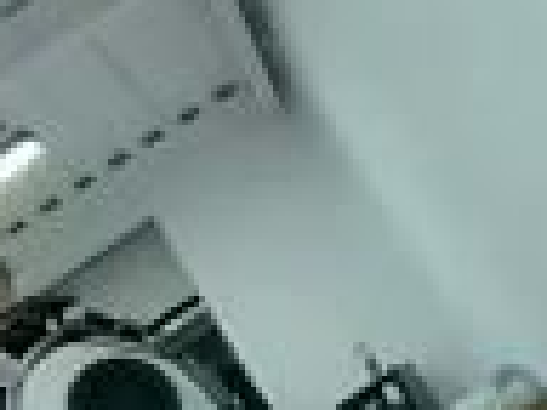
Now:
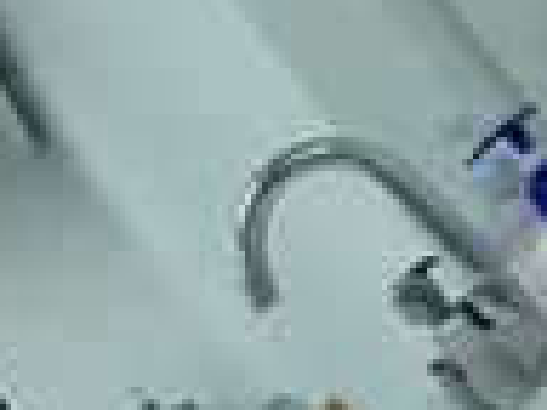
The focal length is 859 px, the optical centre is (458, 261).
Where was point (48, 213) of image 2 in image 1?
[288, 167]
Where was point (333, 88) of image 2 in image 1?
out of view
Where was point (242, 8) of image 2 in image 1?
out of view
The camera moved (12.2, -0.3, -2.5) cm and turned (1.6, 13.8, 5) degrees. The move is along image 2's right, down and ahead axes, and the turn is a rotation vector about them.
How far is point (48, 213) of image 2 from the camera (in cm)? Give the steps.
Same point in image 1: (288, 167)
Lens distortion: too large to triangulate
Depth by eye ≈ 404.2 cm
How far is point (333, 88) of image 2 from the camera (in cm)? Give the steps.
Same point in image 1: out of view, so can't triangulate
Depth by eye ≈ 84.9 cm
